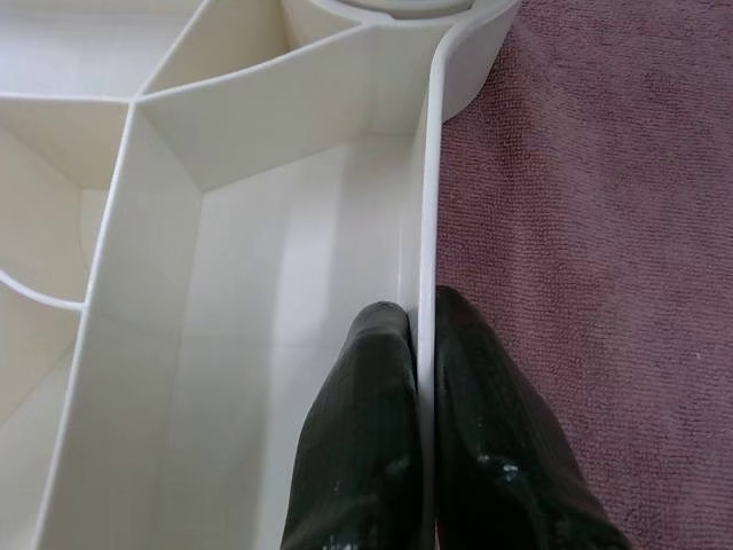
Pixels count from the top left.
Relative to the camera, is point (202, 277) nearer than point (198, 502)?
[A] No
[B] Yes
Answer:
[A]
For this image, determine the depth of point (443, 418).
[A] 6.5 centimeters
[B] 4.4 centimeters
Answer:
[A]
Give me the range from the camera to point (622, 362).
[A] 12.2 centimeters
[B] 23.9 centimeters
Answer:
[A]
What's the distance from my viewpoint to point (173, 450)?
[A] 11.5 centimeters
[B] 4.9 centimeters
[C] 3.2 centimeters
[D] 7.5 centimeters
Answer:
[A]
